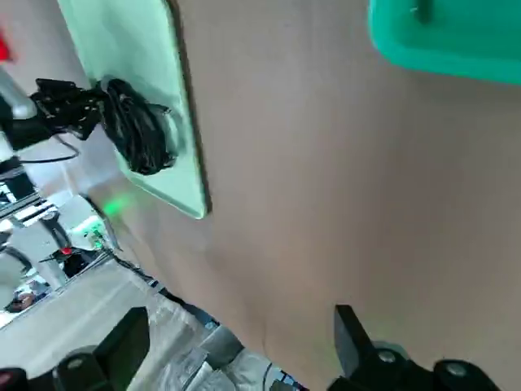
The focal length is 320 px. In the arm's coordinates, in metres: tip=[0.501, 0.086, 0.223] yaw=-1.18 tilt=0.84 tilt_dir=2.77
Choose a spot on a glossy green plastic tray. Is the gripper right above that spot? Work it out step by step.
Glossy green plastic tray: at (451, 37)
Where the gripper would land: (399, 135)
Offset right in the picture ≈ 0.016 m
Offset up in the picture ≈ 0.087 m
Picture right, in the arm's axes = (cos(yaw), sin(yaw)) = (cos(-1.18), sin(-1.18)) = (0.381, -0.925)
Picture up, in the arm's axes = (-sin(yaw), cos(yaw)) = (0.925, 0.381)
Move = offset right × picture right + offset up × picture up = 0.016 × (0.381, -0.925) + 0.087 × (0.925, 0.381) = (0.087, 0.018) m
Goal = tip + move = (0.501, 0.086) + (0.087, 0.018) = (0.588, 0.104) m
Distance to move = √(0.087² + 0.018²) = 0.089 m
Lined up (within 0.02 m)? 0.089 ≥ 0.02, so no
